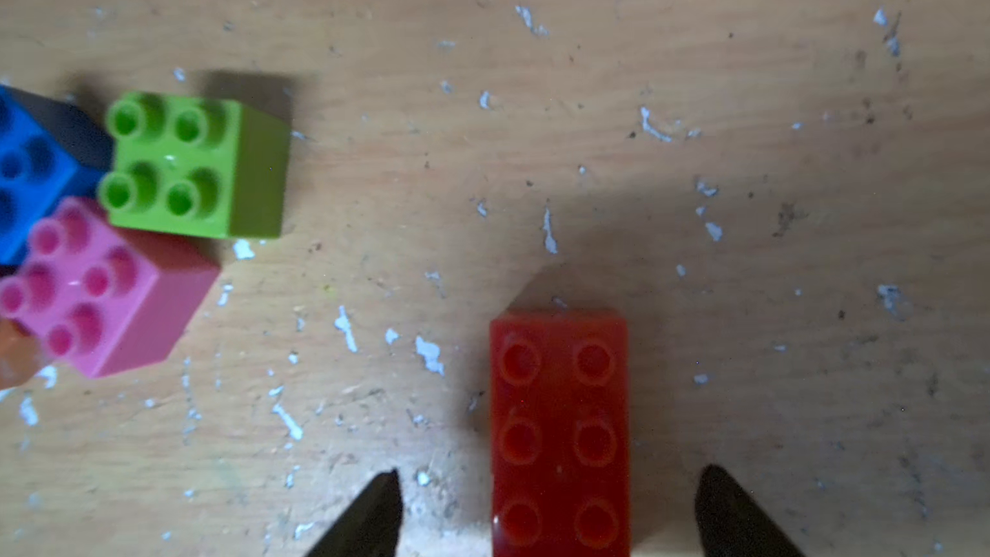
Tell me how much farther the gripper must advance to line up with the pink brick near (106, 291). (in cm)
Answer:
~2.7 centimetres
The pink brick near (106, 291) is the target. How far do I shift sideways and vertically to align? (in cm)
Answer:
10.6 centimetres to the left, then 3.1 centimetres up
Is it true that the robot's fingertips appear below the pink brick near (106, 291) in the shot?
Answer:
yes
